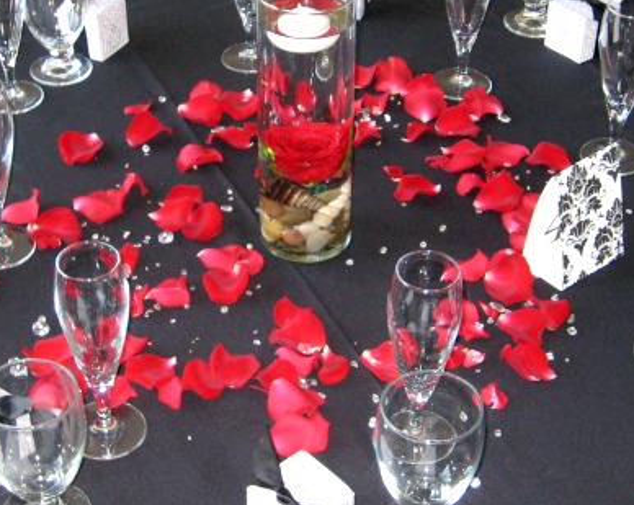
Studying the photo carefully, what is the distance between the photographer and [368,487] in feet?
4.00

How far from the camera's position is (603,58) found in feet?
5.29

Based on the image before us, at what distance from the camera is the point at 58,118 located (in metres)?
1.74

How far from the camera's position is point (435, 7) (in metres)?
1.99

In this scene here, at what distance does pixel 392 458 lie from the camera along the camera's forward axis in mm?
1097

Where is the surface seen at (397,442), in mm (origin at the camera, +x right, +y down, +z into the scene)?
(72, 168, 1088)

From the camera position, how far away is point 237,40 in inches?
75.1

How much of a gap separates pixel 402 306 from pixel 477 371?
0.49 ft

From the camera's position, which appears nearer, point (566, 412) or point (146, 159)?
point (566, 412)

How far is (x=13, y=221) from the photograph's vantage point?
155 cm

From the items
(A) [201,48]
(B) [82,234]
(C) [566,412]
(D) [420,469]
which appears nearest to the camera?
(D) [420,469]

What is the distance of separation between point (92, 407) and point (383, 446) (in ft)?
1.17

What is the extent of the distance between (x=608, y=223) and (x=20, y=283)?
27.8 inches

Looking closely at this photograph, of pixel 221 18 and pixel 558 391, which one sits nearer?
pixel 558 391

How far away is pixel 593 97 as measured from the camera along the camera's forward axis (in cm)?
179

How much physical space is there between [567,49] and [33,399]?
104 cm

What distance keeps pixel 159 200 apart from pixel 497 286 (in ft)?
1.50

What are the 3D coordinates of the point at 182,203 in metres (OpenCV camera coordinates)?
(-0.17, -0.06, 1.54)

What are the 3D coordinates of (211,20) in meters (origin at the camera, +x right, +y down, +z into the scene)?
(-0.17, -0.37, 1.95)

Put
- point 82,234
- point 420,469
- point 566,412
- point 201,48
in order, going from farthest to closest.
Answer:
point 201,48
point 82,234
point 566,412
point 420,469

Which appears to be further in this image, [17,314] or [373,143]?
[373,143]

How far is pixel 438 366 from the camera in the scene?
1.28 m

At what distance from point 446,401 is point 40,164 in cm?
71
